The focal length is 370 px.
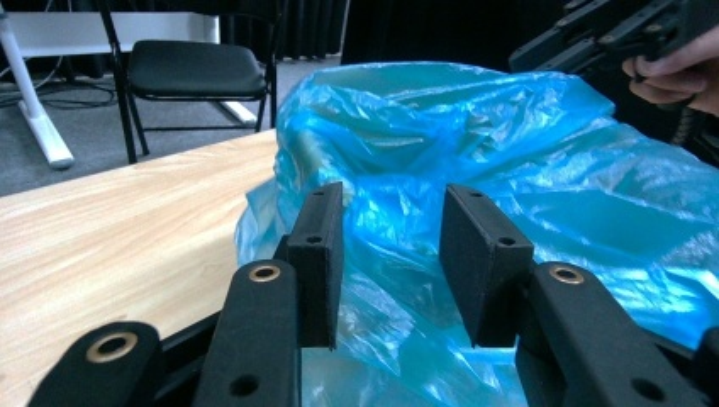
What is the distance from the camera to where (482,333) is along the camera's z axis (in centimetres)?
7.9

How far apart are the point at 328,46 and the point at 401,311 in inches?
109.20

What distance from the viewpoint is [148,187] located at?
0.402m

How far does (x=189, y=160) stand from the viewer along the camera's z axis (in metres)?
0.455

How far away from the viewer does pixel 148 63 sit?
1.056 metres

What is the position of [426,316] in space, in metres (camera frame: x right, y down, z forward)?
(0.021, 0.035, 0.115)

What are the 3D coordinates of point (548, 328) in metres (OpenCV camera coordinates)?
(0.032, 0.021, 0.062)

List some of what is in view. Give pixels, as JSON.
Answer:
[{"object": "blue plastic bag", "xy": [545, 170]}]

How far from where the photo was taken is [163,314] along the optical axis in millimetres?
291

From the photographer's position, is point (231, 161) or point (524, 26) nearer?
point (231, 161)

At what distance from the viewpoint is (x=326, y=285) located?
74 mm

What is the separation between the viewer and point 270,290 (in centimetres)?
6.4

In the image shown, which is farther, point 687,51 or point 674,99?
point 674,99

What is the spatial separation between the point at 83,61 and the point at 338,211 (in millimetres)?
2152

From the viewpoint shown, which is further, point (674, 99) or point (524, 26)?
point (524, 26)

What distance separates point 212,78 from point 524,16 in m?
0.994

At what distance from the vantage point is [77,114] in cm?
155.2

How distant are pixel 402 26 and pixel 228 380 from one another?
156.8 cm
